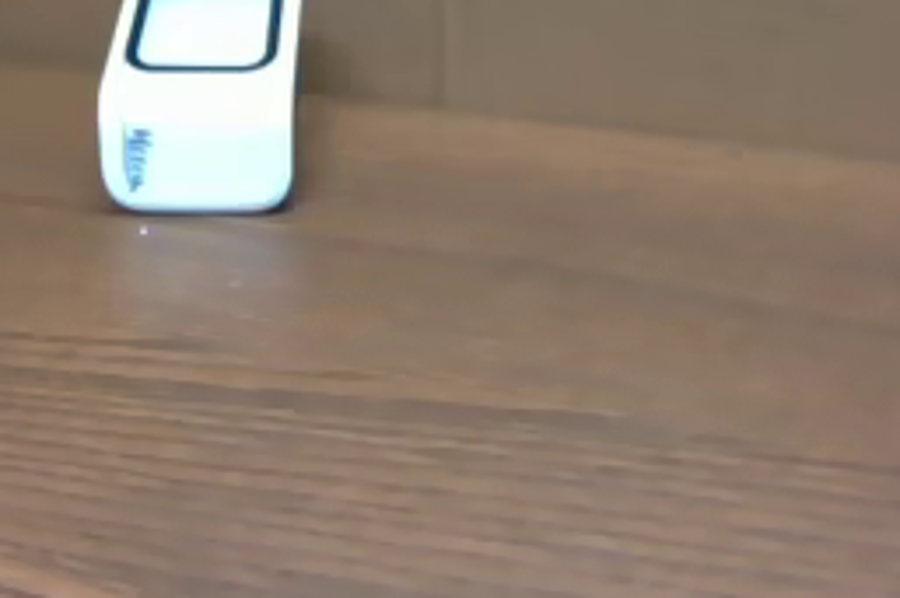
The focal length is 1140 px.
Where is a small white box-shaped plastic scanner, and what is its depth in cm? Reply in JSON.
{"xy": [204, 92], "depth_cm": 51.8}
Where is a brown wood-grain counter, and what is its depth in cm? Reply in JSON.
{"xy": [691, 480], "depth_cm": 37.1}
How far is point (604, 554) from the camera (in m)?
0.342
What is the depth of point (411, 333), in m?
0.449
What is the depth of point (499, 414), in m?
0.403
